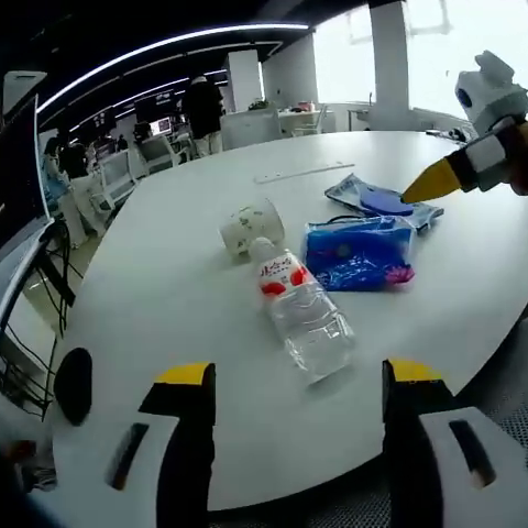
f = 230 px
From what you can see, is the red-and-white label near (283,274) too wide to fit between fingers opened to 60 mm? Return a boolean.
False
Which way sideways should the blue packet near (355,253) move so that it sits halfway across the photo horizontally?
Left.
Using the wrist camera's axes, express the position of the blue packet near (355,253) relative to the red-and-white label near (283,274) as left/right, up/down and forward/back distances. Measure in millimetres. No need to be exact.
Right by 83 mm, then up by 21 mm, then forward by 63 mm.
